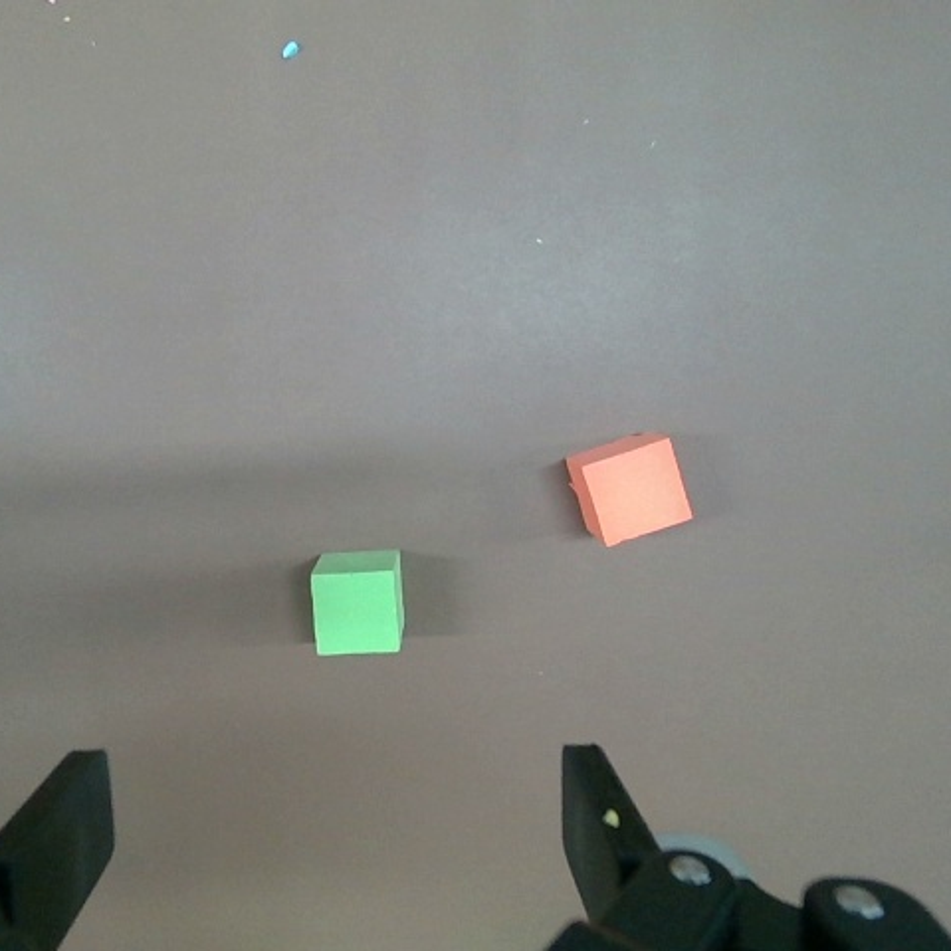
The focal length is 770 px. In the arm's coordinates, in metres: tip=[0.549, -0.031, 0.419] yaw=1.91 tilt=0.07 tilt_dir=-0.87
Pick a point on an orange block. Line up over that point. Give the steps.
Orange block: at (629, 484)
Where the gripper would land: (407, 478)
Offset right in the image ≈ 0.150 m
Offset up in the image ≈ 0.004 m
Image right, in the arm's axes = (cos(yaw), sin(yaw)) = (cos(1.91), sin(1.91)) = (-0.333, 0.943)
Image up, in the arm's axes = (-sin(yaw), cos(yaw)) = (-0.943, -0.333)
Move = offset right × image right + offset up × image up = 0.150 × (-0.333, 0.943) + 0.004 × (-0.943, -0.333) = (-0.054, 0.140) m
Goal = tip + move = (0.549, -0.031) + (-0.054, 0.140) = (0.495, 0.109) m
Length of the move = √((-0.054)² + 0.140²) = 0.150 m
Lined up before the move (within 0.02 m)? 0.150 ≥ 0.02, so no
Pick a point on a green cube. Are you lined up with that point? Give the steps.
Green cube: at (355, 585)
Where the gripper would land: (407, 478)
Offset right in the image ≈ -0.035 m
Offset up in the image ≈ -0.067 m
Image right, in the arm's axes = (cos(yaw), sin(yaw)) = (cos(1.91), sin(1.91)) = (-0.333, 0.943)
Image up, in the arm's axes = (-sin(yaw), cos(yaw)) = (-0.943, -0.333)
Move = offset right × image right + offset up × image up = -0.035 × (-0.333, 0.943) + (-0.067) × (-0.943, -0.333) = (0.075, -0.011) m
Goal = tip + move = (0.549, -0.031) + (0.075, -0.011) = (0.624, -0.042) m
Length of the move = √(0.075² + (-0.011)²) = 0.076 m
Lined up (within 0.02 m)? 0.076 ≥ 0.02, so no
